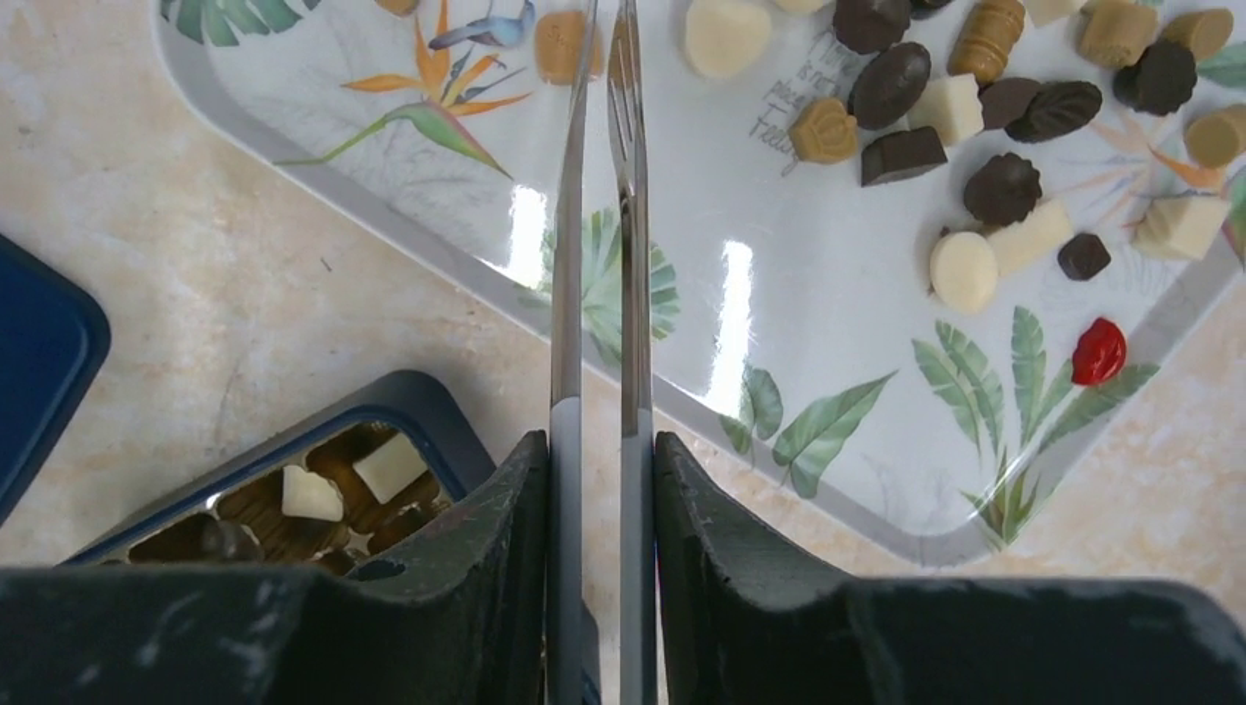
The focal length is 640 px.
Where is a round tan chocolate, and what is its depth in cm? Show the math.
Location: (1217, 131)
Opposite edges: (1215, 112), (1215, 168)
Size in the image = 168 - 112 = 56 px
Physical size ≈ 2.4 cm
Depth = focal length · physical size / size in the image = 640 · 2.4 / 56 = 27.4 cm
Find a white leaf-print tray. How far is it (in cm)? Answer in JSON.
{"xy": [901, 404], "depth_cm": 30.9}
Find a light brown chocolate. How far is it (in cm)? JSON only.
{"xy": [983, 37], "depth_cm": 25.6}
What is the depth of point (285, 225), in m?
0.277
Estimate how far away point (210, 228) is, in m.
0.276
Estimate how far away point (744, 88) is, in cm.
26.8
